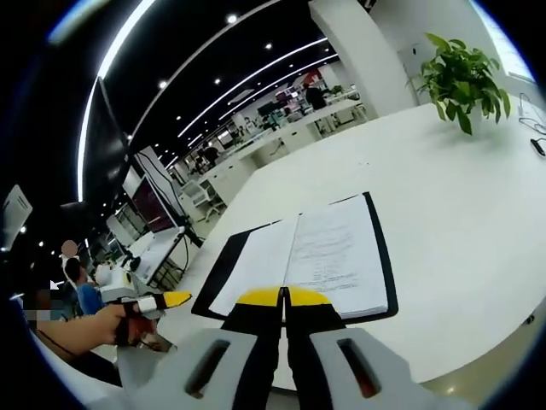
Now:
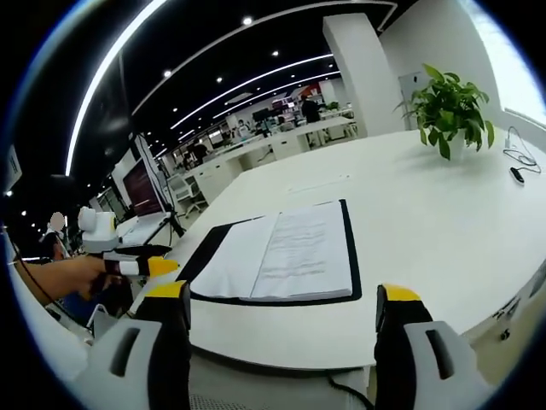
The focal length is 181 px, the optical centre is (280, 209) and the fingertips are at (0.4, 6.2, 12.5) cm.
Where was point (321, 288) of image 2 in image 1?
[354, 306]
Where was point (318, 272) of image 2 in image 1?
[349, 287]
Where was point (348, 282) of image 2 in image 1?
[383, 296]
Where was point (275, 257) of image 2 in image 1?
[299, 270]
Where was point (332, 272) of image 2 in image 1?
[364, 285]
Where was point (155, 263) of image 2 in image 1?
[170, 296]
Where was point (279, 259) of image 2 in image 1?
[304, 272]
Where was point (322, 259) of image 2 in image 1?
[352, 269]
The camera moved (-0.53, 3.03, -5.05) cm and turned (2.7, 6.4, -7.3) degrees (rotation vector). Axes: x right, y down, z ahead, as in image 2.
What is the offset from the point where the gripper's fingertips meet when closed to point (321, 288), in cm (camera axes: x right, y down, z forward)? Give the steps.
Same point in image 1: (354, 306)
Lens distortion: too large to triangulate
Depth by eye: about 27.0 cm
Right of the camera: about 6.8 cm
Down from the camera: about 13.0 cm
Offset = (right, down, depth) - fingertips = (6.8, 13.0, 27.0) - (0.4, 6.2, 12.5) = (6.4, 6.8, 14.5) cm
If I closed now, would that point be between the fingertips? no
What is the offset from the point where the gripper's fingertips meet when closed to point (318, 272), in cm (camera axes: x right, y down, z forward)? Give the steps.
Same point in image 1: (349, 287)
Lens distortion: too large to triangulate
Depth by eye: about 30.2 cm
Right of the camera: about 6.8 cm
Down from the camera: about 11.3 cm
Offset = (right, down, depth) - fingertips = (6.8, 11.3, 30.2) - (0.4, 6.2, 12.5) = (6.4, 5.1, 17.7) cm
If I closed now, would that point be between the fingertips? no
